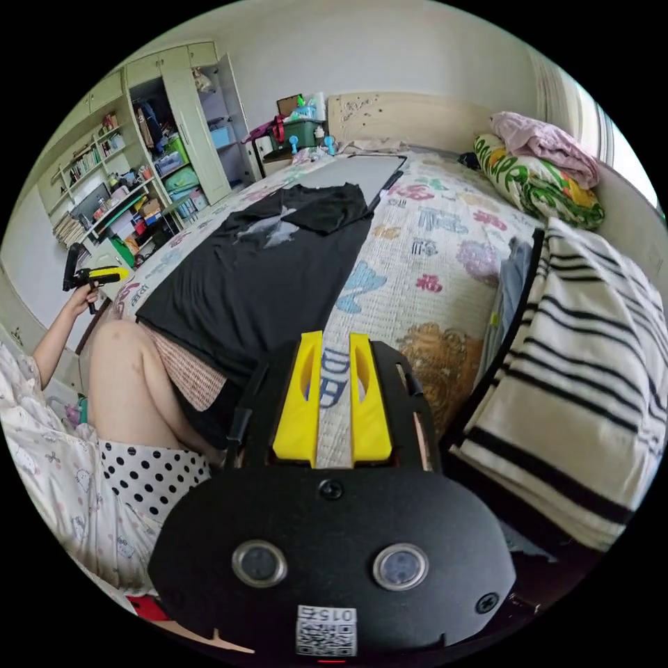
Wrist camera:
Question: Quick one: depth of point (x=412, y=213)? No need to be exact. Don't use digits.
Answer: forty-eight centimetres

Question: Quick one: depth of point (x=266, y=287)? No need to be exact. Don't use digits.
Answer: thirty-six centimetres

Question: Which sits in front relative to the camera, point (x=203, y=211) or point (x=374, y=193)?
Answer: point (x=374, y=193)

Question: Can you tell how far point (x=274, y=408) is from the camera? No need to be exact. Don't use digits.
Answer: seven centimetres

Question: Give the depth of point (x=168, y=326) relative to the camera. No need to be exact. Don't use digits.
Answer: thirty-four centimetres

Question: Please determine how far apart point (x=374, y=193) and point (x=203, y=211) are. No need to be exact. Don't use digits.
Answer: two hundred sixty-five centimetres

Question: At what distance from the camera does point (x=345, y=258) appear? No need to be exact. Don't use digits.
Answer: thirty-eight centimetres

